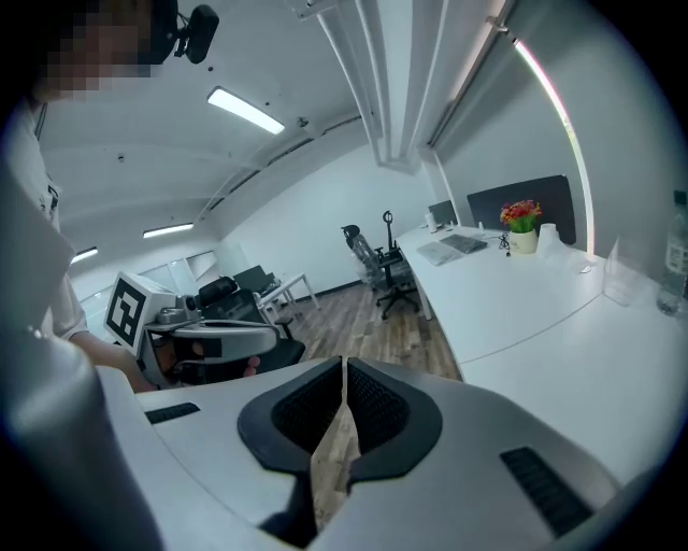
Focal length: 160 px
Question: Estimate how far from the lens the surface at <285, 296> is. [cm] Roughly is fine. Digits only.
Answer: 339

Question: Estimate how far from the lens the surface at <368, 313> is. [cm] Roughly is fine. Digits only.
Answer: 214

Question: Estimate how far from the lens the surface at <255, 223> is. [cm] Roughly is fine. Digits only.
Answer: 348

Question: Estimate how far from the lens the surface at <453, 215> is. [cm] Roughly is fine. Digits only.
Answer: 128

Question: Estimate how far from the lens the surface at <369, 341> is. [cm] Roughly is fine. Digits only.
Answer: 158

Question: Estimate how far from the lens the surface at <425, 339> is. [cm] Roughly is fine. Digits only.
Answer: 127

